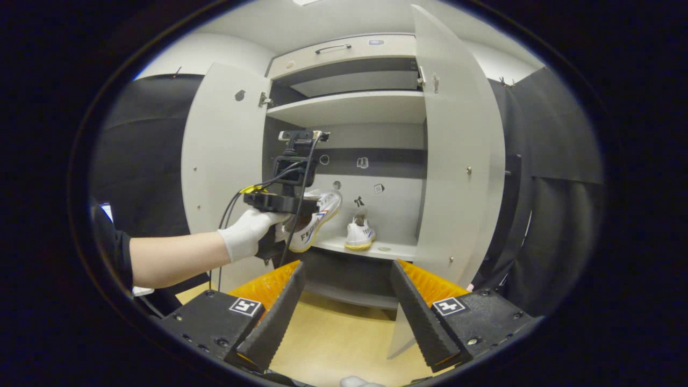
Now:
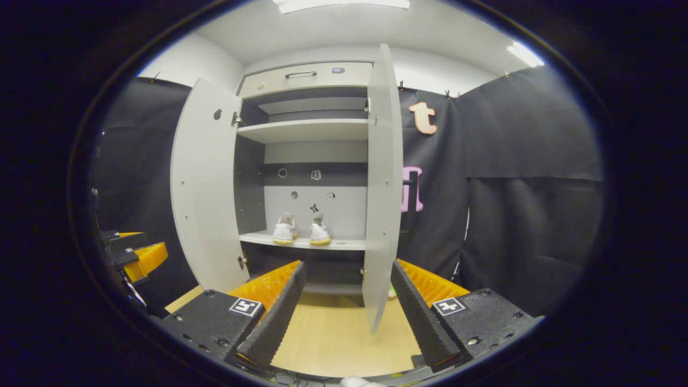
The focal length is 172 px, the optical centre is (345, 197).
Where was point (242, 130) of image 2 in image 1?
[272, 111]
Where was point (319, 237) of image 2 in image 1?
[356, 241]
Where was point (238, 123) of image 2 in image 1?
[268, 104]
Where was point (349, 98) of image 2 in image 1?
[394, 72]
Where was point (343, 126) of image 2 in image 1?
[392, 101]
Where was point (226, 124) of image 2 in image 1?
[251, 106]
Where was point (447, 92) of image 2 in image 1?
[502, 79]
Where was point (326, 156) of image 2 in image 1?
[375, 141]
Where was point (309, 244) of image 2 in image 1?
[344, 247]
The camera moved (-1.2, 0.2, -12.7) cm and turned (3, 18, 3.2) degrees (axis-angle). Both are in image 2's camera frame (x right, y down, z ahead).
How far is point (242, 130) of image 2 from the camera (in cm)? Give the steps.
Same point in image 1: (272, 111)
Lens distortion: too large to triangulate
Depth ~ 49.7 cm
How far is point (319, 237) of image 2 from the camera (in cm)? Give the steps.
Same point in image 1: (356, 241)
Lens distortion: too large to triangulate
Depth ~ 54.0 cm
